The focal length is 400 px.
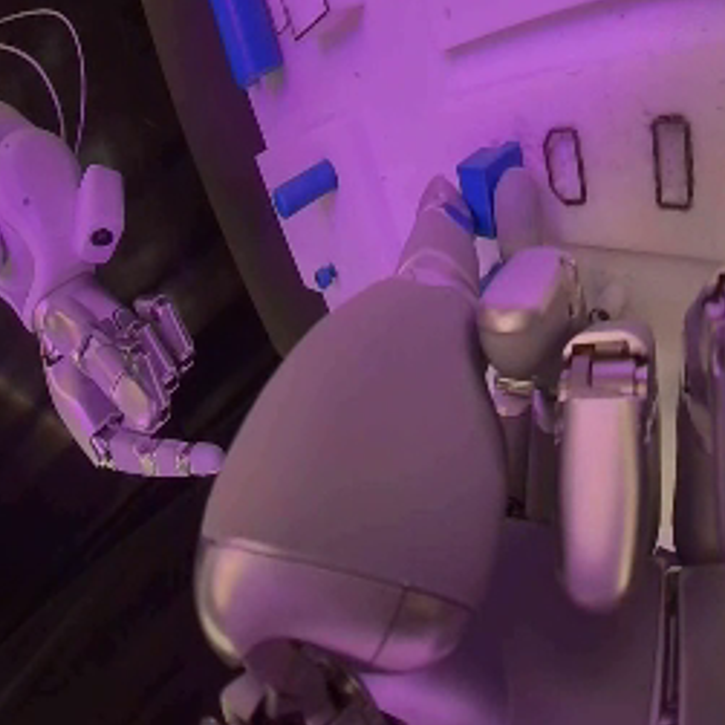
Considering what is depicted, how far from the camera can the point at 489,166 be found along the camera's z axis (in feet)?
0.37

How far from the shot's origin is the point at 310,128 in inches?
8.92

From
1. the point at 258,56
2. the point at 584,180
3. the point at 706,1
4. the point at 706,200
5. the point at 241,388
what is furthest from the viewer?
the point at 241,388

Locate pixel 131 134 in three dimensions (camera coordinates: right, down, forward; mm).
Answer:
(-585, -407, 814)

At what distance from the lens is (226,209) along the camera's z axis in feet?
1.64

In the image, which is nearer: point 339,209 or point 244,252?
point 339,209

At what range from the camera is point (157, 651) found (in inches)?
26.87

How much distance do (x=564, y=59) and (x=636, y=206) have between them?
45 mm

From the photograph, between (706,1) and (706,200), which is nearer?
(706,1)

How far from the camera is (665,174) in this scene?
0.270ft

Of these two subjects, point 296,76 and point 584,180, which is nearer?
point 584,180

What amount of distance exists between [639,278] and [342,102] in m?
0.16

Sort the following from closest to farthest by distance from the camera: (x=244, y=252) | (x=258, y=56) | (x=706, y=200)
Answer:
(x=706, y=200)
(x=258, y=56)
(x=244, y=252)

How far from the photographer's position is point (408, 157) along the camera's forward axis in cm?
17.4

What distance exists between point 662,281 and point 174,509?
1.09m

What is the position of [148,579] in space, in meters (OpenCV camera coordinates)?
(-0.509, 0.408, 0.826)

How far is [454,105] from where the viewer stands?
5.25 inches

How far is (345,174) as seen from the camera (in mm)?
208

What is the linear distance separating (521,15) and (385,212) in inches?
4.82

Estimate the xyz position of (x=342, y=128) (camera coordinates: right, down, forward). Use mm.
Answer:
(-14, -98, 193)

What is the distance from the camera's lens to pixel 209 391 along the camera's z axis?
125.9 cm

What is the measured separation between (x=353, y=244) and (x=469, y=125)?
0.12 m

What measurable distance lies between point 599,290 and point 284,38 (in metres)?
0.21
